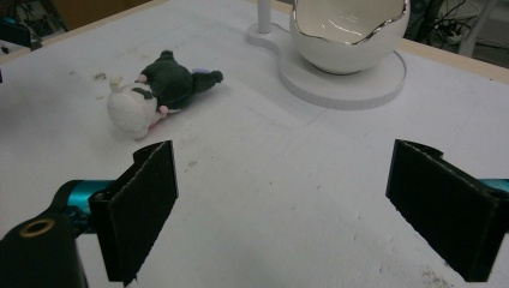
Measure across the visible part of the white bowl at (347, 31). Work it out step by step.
Real span ≈ 12.1 cm
Edge pixels: (292, 37), (401, 37)
Apparent span = 401 − 292 = 109 px
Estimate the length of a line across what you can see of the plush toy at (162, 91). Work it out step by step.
Real span ≈ 5.7 cm
Edge pixels: (145, 67), (176, 110)
Apparent span = √((176 − 145)² + (110 − 67)²) = 53 px
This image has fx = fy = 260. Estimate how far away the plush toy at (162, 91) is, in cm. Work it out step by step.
Depth = focal length × real span ÷ apparent span = 260 × 5.7 ÷ 53 = 28.0 cm
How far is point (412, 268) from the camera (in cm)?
18.4
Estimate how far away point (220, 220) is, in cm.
22.0
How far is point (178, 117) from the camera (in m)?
0.313
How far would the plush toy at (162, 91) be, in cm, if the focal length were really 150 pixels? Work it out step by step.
Depth = focal length × real span ÷ apparent span = 150 × 5.7 ÷ 53 = 16.1 cm
